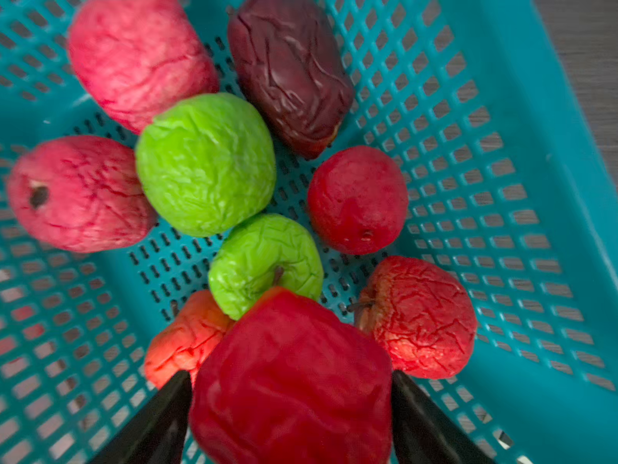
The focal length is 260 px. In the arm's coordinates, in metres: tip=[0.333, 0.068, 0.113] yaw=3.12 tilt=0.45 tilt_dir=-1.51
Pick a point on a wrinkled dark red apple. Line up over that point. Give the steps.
Wrinkled dark red apple: pixel (293, 382)
Going straight down, the gripper lands at: (298, 381)
Error right in the picture ≈ -0.001 m
Error up in the picture ≈ 0.012 m
Picture right, in the arm's axes = (cos(yaw), sin(yaw)) = (cos(3.12), sin(3.12)) = (-1.000, 0.022)
Picture up, in the arm's axes = (-sin(yaw), cos(yaw)) = (-0.022, -1.000)
Move = error right · picture right + error up · picture up = -0.001 · (-1.000, 0.022) + 0.012 · (-0.022, -1.000) = (0.001, -0.012) m
New position = tip + move = (0.333, 0.068) + (0.001, -0.012) = (0.334, 0.056) m
Length of the move = √(0.001² + (-0.012)²) = 0.012 m
Lined up before the move (within 0.02 m)? 0.012 < 0.02, so yes
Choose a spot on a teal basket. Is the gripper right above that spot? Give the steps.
Teal basket: pixel (517, 160)
Going straight down, the gripper lands at: (298, 381)
Error right in the picture ≈ 0.079 m
Error up in the picture ≈ 0.076 m
Picture right, in the arm's axes = (cos(yaw), sin(yaw)) = (cos(3.12), sin(3.12)) = (-1.000, 0.022)
Picture up, in the arm's axes = (-sin(yaw), cos(yaw)) = (-0.022, -1.000)
Move = error right · picture right + error up · picture up = 0.079 · (-1.000, 0.022) + 0.076 · (-0.022, -1.000) = (-0.081, -0.074) m
New position = tip + move = (0.333, 0.068) + (-0.081, -0.074) = (0.252, -0.006) m
Length of the move = √((-0.081)² + (-0.074)²) = 0.110 m
Lined up (within 0.02 m)? 0.110 ≥ 0.02, so no
